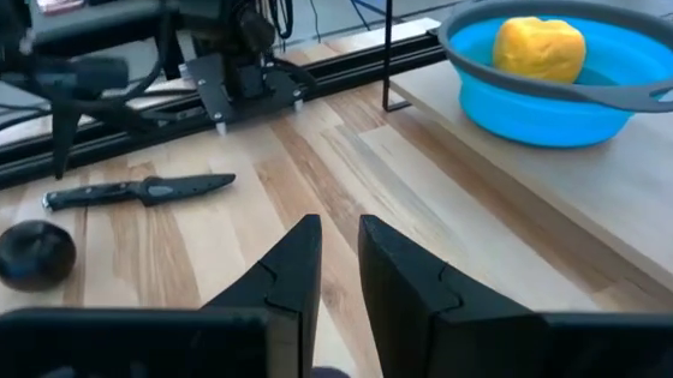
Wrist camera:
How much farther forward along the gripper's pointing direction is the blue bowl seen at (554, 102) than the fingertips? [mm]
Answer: Approx. 196 mm
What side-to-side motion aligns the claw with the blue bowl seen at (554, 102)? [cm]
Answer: Right: 18.0 cm
